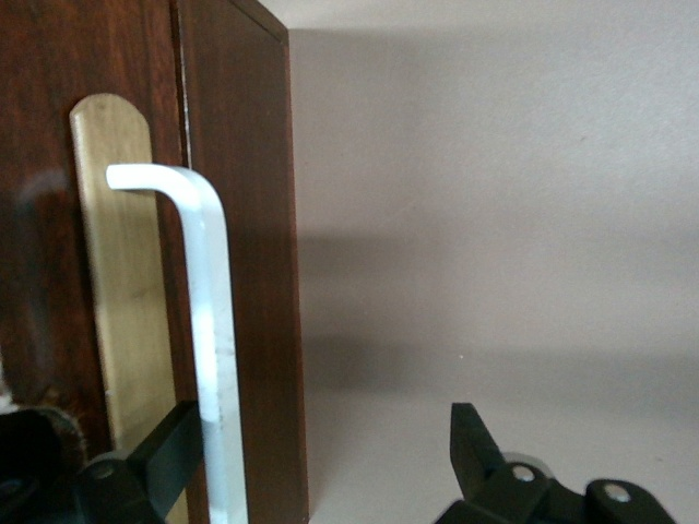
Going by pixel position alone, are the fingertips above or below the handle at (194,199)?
The fingertips appear below the handle at (194,199) in the image.
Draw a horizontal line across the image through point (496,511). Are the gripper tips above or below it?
The gripper tips appear above point (496,511) in the image.
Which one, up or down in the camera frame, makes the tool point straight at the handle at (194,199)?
Up from the camera's view.
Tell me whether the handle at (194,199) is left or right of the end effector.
That's left.
